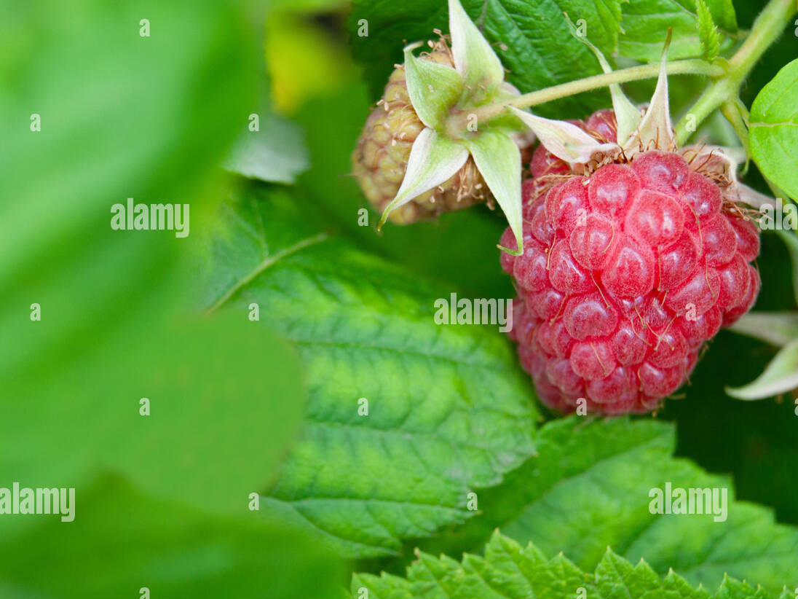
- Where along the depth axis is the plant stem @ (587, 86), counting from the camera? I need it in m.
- 0.098 m
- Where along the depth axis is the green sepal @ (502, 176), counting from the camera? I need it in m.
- 0.102 m
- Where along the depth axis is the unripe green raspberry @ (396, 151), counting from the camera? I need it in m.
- 0.105 m
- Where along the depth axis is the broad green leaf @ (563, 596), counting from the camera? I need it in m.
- 0.111 m
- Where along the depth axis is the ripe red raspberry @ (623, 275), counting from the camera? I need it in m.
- 0.098 m
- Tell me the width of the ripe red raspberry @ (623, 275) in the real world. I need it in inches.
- 0.8 in
